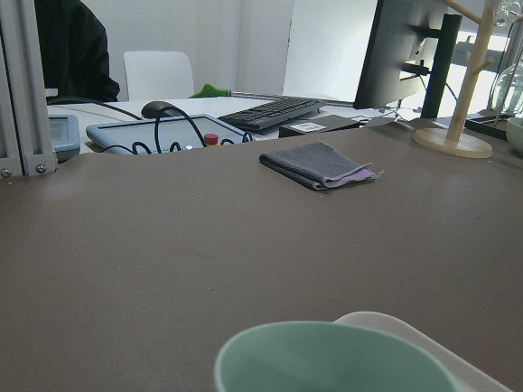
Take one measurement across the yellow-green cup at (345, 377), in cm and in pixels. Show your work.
Physical size ≈ 7.5 cm
Edges: (215, 377), (452, 377)
Size in the image = 452 − 215 = 237 px
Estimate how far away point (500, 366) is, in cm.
29.0
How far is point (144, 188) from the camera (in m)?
0.47
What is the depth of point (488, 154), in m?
0.77
